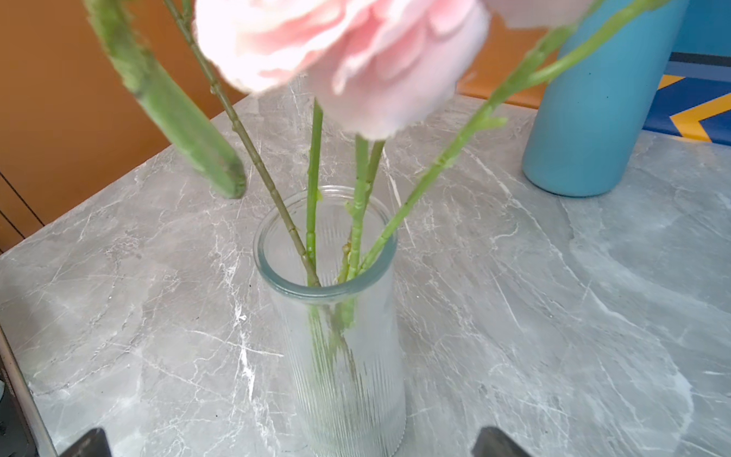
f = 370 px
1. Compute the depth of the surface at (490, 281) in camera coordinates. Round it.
I'd estimate 40 centimeters.
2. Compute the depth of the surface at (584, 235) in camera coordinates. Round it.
I'd estimate 44 centimeters.
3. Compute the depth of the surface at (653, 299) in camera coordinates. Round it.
I'd estimate 39 centimeters.
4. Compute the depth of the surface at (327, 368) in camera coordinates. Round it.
I'd estimate 19 centimeters.
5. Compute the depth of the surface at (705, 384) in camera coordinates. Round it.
I'd estimate 33 centimeters.
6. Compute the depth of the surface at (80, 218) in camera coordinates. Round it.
I'd estimate 51 centimeters.
